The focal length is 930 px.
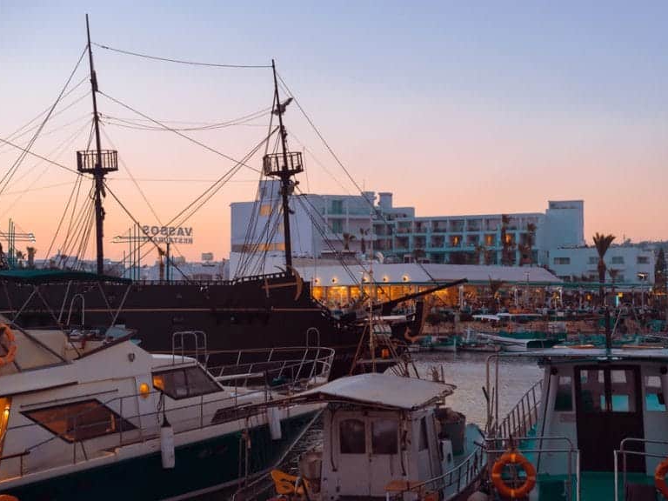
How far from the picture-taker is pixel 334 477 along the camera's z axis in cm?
1413

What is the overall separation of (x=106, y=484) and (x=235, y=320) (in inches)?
711

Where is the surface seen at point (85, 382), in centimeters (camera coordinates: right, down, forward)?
(-446, 237, 1675)

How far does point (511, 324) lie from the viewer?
7278 cm

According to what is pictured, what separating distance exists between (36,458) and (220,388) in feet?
14.9

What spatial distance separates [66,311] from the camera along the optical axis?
103 ft

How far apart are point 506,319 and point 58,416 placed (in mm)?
65099

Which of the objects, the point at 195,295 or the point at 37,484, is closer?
the point at 37,484

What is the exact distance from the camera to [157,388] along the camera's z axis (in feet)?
58.6

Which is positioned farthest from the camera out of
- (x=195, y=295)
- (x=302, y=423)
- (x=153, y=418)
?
(x=195, y=295)

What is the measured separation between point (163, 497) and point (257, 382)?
12.6 metres

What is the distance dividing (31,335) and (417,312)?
22.2 metres

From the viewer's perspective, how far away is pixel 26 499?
14.7 meters

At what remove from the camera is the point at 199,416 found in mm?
18342

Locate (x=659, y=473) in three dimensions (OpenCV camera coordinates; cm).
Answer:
(402, 276, 1157)

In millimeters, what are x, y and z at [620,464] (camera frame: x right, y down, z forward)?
(4360, 3262, 14247)

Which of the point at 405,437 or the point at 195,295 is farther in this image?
the point at 195,295

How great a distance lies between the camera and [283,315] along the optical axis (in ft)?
114

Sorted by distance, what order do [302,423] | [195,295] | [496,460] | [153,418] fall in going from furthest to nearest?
1. [195,295]
2. [302,423]
3. [153,418]
4. [496,460]

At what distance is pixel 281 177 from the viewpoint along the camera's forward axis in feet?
124

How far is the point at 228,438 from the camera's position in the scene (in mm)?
18221

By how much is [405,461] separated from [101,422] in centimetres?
589

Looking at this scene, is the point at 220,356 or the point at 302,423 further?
the point at 220,356
